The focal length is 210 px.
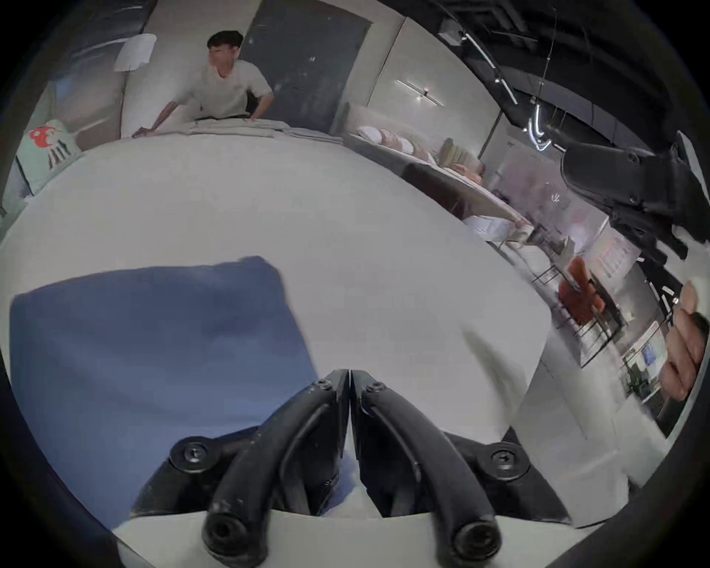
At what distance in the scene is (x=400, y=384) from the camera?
142 mm

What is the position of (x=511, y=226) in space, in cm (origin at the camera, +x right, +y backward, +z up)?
(204.5, -220.1, 74.5)

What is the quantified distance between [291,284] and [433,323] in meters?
0.143

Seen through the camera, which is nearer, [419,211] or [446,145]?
[419,211]

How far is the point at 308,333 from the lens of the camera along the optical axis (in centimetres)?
14.8

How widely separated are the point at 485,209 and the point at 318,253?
194.1cm

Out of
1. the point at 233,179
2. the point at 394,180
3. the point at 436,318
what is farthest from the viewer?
the point at 394,180

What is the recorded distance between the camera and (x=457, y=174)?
3.605 m

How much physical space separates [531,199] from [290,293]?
22.415 ft

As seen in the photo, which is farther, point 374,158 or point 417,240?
point 374,158

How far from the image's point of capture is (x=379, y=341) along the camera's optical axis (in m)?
0.164

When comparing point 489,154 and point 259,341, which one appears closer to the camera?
point 259,341

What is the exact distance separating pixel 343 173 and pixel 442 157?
4.310 metres

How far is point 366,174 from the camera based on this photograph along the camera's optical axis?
1.862 ft

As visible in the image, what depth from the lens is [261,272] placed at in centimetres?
17.1

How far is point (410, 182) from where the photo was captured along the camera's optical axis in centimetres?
169.5

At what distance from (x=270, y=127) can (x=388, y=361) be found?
3.686 ft

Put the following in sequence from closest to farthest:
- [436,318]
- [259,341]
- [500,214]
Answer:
[259,341]
[436,318]
[500,214]

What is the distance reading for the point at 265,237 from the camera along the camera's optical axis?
8.13 inches

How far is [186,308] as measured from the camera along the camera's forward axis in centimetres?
12.1

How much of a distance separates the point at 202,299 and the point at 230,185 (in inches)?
9.08

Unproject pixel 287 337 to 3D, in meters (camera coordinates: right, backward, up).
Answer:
(-0.048, -0.139, -0.038)

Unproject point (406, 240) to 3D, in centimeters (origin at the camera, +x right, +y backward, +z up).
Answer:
(8.0, -31.8, 6.8)
